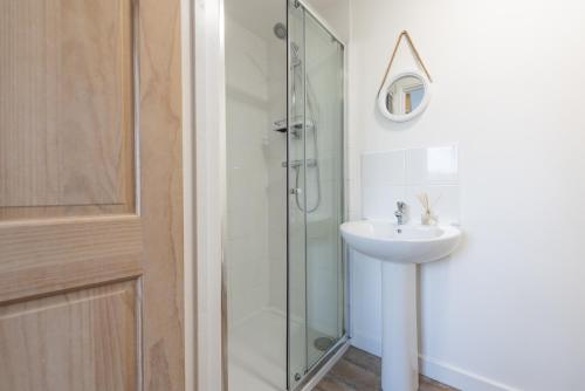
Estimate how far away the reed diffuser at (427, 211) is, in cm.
140.2
